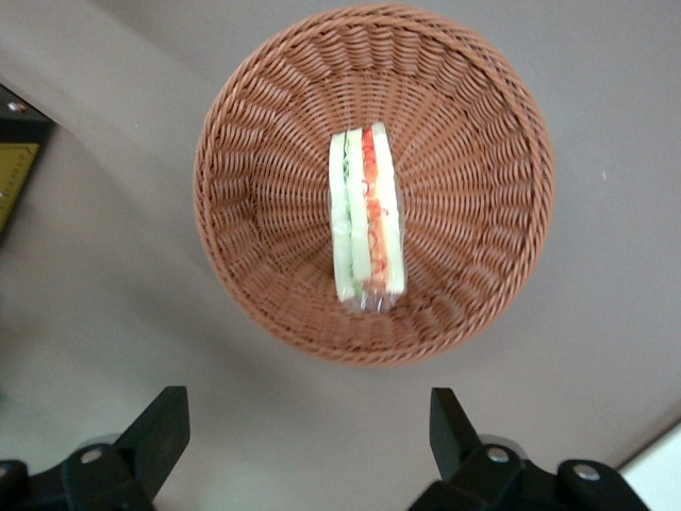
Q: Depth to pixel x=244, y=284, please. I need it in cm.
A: approx. 37.5 centimeters
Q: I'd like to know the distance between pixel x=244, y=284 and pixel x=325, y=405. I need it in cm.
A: approx. 17.4 centimeters
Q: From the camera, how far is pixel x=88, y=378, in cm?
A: approx. 47.3 centimeters
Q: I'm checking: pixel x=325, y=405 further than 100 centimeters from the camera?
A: no
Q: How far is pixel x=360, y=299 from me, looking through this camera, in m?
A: approx. 0.287 meters
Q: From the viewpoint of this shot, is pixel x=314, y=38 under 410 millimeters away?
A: yes
